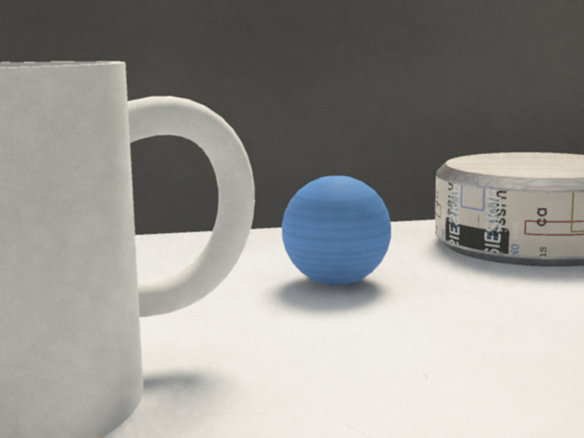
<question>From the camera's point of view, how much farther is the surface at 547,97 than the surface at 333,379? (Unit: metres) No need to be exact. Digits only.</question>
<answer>0.50</answer>
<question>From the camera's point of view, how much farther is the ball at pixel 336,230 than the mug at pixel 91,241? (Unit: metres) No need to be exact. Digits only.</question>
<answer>0.10</answer>
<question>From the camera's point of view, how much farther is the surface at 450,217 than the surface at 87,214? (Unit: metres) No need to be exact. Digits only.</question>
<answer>0.17</answer>
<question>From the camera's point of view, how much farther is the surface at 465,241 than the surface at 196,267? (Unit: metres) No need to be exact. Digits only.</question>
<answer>0.11</answer>
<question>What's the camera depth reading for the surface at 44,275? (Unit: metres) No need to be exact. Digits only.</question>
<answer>0.17</answer>
